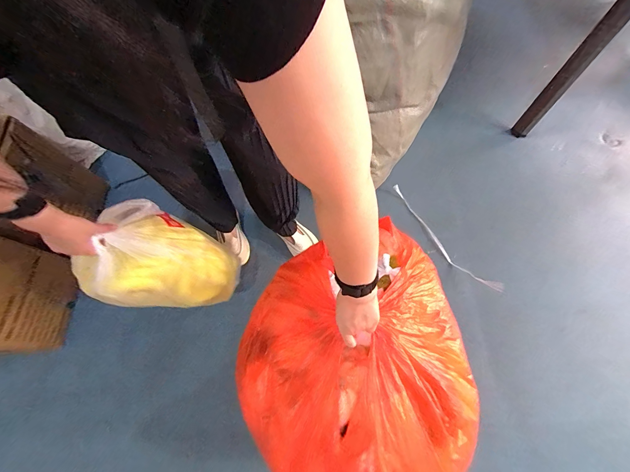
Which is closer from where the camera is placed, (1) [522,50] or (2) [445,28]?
(2) [445,28]

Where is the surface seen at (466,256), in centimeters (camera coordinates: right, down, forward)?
(54.6, 7.6, 105.4)

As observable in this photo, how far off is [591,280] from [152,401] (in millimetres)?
1579

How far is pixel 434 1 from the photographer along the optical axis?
2.307 ft

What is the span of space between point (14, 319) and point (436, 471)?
130.3cm

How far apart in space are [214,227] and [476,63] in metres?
1.300

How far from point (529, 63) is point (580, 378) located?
121.7 cm

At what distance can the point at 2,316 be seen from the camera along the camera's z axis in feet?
3.008

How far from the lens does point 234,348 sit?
1.262 metres

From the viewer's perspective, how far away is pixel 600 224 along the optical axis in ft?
3.436

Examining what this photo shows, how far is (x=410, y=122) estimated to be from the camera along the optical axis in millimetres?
968

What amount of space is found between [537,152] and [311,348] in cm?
118.2

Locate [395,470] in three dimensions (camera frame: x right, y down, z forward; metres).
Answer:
(0.143, 0.417, 0.519)

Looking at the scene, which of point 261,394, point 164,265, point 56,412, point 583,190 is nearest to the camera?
point 261,394

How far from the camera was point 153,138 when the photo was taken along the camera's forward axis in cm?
57.8

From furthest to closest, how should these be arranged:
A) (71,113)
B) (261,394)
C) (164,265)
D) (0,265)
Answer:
(0,265), (164,265), (261,394), (71,113)

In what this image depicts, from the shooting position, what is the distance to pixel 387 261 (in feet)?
2.058

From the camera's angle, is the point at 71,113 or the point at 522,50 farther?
the point at 522,50

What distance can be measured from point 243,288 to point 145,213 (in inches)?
19.06

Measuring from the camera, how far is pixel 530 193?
1093 mm

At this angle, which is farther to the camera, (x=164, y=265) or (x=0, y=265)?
(x=0, y=265)

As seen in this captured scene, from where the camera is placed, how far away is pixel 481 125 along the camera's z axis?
1200 millimetres

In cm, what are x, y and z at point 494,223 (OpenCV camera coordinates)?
(65.9, -4.7, 107.3)
